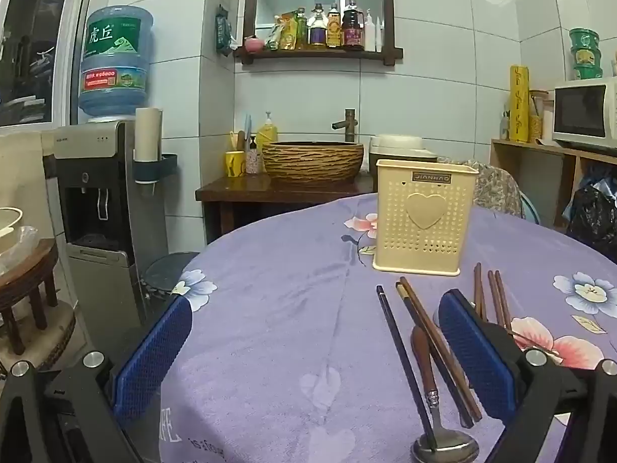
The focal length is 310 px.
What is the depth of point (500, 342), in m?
0.069
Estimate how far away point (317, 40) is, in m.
1.212
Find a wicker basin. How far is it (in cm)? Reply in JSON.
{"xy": [287, 160], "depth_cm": 101.9}
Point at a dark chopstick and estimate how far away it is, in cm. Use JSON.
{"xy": [379, 289], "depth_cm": 37.5}
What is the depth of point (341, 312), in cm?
33.4
